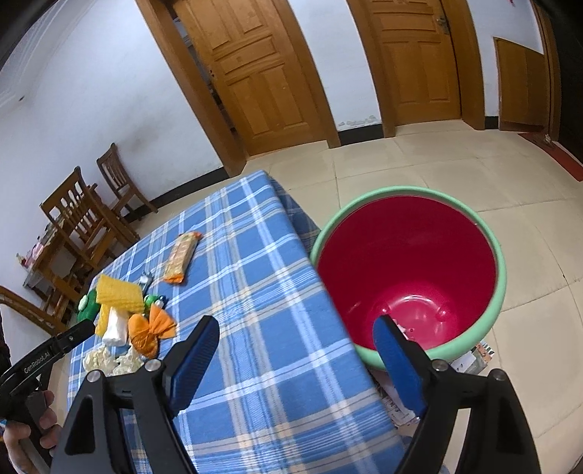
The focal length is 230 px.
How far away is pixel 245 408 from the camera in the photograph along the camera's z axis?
157 millimetres

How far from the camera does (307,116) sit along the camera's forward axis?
5.826 ft

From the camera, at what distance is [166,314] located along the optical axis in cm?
25.5

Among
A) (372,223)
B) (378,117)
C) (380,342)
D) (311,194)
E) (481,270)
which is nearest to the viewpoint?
(380,342)

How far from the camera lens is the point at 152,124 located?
1611 millimetres

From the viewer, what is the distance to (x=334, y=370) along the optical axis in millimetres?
160

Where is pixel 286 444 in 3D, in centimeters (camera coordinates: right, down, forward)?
(-0.5, 15.6, 12.4)

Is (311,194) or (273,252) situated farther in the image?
(311,194)

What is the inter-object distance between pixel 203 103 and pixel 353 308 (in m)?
1.871

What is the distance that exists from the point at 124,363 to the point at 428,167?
5.095 feet

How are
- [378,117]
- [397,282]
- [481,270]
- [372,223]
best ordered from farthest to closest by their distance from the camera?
1. [378,117]
2. [397,282]
3. [372,223]
4. [481,270]

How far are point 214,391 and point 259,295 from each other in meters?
0.113

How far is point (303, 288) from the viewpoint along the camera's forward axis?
229 millimetres

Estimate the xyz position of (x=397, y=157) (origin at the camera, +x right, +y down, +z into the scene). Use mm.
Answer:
(699, -539, 1368)

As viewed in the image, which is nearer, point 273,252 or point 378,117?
point 273,252

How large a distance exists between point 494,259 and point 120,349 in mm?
518

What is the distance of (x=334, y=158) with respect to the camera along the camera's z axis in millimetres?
1608

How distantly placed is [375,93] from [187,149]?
159.9cm

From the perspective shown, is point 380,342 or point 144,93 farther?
point 144,93

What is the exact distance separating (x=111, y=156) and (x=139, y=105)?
63.7 centimetres

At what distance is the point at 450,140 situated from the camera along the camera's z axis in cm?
134.4

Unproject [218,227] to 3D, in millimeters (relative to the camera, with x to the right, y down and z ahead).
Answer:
(-120, -16, 371)

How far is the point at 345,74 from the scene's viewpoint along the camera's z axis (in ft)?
4.305
